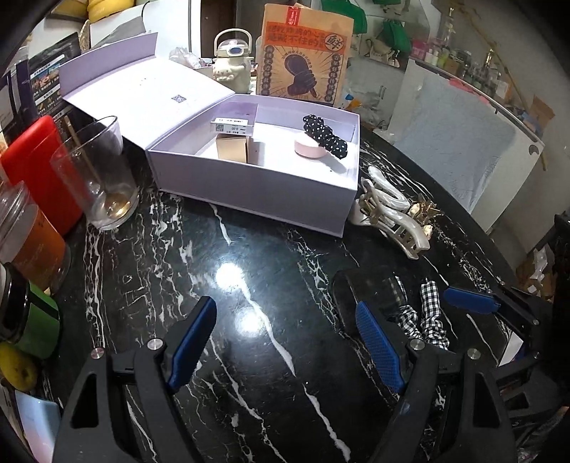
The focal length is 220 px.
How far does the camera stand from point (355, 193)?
16.8 cm

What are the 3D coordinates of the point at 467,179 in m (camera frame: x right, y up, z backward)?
(0.677, 0.227, -0.570)

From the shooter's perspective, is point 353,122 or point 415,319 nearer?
point 415,319

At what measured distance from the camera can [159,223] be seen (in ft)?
0.671

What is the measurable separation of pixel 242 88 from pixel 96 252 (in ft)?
1.634

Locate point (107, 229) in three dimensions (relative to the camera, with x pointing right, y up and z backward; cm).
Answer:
(-19.9, 1.2, -18.7)

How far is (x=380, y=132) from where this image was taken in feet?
4.723

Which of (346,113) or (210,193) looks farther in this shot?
(346,113)

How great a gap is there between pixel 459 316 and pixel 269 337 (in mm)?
192

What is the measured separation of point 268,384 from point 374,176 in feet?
0.755

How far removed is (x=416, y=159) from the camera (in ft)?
2.288

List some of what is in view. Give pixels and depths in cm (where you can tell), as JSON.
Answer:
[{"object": "brown printed paper bag", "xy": [306, 53], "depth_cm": 26.5}, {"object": "pink round case", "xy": [309, 147], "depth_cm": 27.4}, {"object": "black dotted hair tie", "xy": [326, 137]}, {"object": "tan carton", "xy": [232, 148], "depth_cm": 23.6}, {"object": "black marble table", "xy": [249, 271], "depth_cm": 18.2}, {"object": "red canister", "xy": [39, 167]}]

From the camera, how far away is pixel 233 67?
0.384m

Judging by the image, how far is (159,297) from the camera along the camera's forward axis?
0.158 meters

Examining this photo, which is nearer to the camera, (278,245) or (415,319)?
(415,319)

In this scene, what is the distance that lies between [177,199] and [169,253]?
0.243 feet

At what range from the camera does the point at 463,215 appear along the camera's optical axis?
0.865ft

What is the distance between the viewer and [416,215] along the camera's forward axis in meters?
0.214
